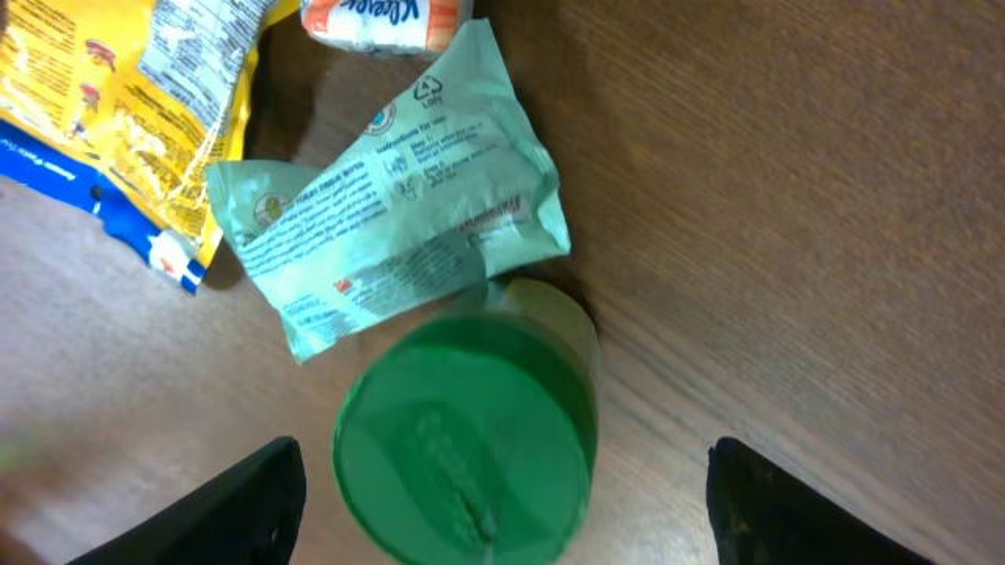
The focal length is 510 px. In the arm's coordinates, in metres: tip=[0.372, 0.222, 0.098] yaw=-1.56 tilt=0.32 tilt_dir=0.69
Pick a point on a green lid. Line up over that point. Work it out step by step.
Green lid: pixel (465, 430)
Spot straight below the gripper: (518, 415)
Error right in the image: about -0.013 m
Error up in the image: about -0.005 m
Image right, in the arm's axes = (cos(yaw), sin(yaw)) = (cos(-1.56), sin(-1.56)) = (0.011, -1.000)
Image up, in the arm's axes = (-sin(yaw), cos(yaw)) = (1.000, 0.011)
Move = error right * image right + error up * image up = -0.013 * (0.011, -1.000) + (-0.005) * (1.000, 0.011) = (-0.005, 0.013) m
Goal = tip + move = (0.372, 0.222) + (-0.005, 0.013) = (0.367, 0.235) m
Length of the move = sqrt((-0.005)^2 + 0.013^2) = 0.014 m
Lined up to begin with (within 0.02 m)? 0.014 < 0.02, so yes
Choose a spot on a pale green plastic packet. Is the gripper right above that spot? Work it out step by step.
Pale green plastic packet: pixel (365, 236)
Spot straight below the gripper: (518, 415)
Error right in the image: about -0.056 m
Error up in the image: about 0.037 m
Image right, in the arm's axes = (cos(yaw), sin(yaw)) = (cos(-1.56), sin(-1.56)) = (0.011, -1.000)
Image up, in the arm's axes = (-sin(yaw), cos(yaw)) = (1.000, 0.011)
Move = error right * image right + error up * image up = -0.056 * (0.011, -1.000) + 0.037 * (1.000, 0.011) = (0.036, 0.056) m
Goal = tip + move = (0.372, 0.222) + (0.036, 0.056) = (0.408, 0.278) m
Length of the move = sqrt(0.036^2 + 0.056^2) = 0.067 m
Lined up (within 0.02 m)? 0.067 >= 0.02, so no
